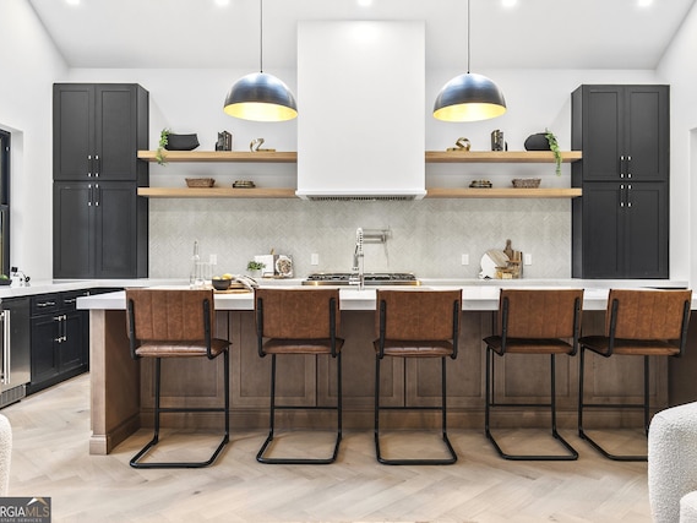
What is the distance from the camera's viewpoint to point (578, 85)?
5713 mm

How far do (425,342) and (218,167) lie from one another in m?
3.89

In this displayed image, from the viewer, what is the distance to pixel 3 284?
4.77 meters

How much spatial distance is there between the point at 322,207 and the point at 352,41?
177 cm

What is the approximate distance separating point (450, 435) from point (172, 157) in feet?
13.1

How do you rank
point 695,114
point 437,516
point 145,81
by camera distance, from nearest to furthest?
point 437,516 → point 695,114 → point 145,81

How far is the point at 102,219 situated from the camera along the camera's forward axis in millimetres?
5488

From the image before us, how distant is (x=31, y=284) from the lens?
504cm

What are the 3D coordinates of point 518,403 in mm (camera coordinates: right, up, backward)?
(1100, -917, -3245)

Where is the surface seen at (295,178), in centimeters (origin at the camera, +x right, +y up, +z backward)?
(-60, 95, -583)

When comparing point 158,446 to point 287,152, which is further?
point 287,152

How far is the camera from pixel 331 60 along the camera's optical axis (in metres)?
5.09

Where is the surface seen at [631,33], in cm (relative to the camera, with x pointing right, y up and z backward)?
(298, 240, -526)

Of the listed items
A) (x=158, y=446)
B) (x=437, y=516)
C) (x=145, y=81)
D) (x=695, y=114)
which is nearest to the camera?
(x=437, y=516)

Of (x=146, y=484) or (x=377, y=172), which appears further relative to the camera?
(x=377, y=172)

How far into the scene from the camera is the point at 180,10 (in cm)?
523

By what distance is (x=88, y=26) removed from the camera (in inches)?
211

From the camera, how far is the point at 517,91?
5.75 m

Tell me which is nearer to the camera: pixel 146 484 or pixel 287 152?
pixel 146 484

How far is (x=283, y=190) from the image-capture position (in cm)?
536

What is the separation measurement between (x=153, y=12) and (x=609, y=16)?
15.3 feet

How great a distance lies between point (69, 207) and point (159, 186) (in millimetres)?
936

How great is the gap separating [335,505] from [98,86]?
16.5 ft
